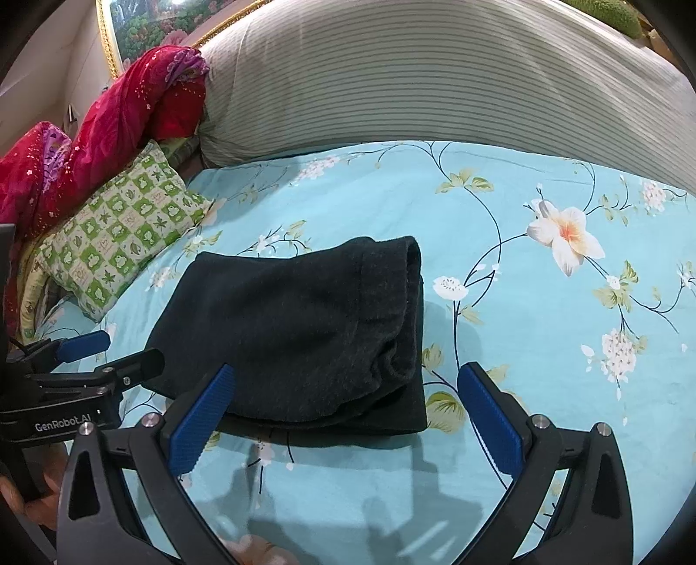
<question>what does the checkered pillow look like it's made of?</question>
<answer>It looks like it has a printed fabric cover.</answer>
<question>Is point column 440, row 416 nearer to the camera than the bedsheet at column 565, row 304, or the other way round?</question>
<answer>In the depth comparison of the bedsheet at column 565, row 304 and point column 440, row 416, the closer one is point column 440, row 416.</answer>
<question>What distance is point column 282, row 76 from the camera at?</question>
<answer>Point column 282, row 76 sits 34.7 centimetres from the camera.</answer>
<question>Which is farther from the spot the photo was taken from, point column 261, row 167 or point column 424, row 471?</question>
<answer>Of point column 261, row 167 and point column 424, row 471, the camera is farther from point column 261, row 167.</answer>
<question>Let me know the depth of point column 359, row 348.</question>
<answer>The distance from the camera to point column 359, row 348 is 13.0 centimetres.</answer>
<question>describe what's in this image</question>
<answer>A gripper with blue pads reaches toward a folded black cloth on a light blue floral bedsheet, with a checkered pillow and a red patterned cloth off to the left.</answer>
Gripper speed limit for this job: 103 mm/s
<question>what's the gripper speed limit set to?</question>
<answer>103 mm/s</answer>
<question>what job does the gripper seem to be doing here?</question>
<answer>folding or picking up cloth</answer>
